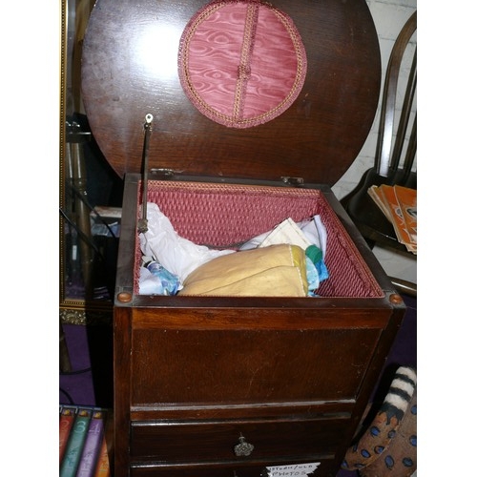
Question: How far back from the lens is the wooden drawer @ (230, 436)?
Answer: 42.5 in.

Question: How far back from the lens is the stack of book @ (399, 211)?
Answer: 53.8 in.

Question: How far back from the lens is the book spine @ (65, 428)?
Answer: 49.4 in.

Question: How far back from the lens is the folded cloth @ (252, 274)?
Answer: 42.1 in.

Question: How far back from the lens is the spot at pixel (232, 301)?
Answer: 36.7 in.

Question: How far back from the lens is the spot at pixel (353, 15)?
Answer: 45.9 in.

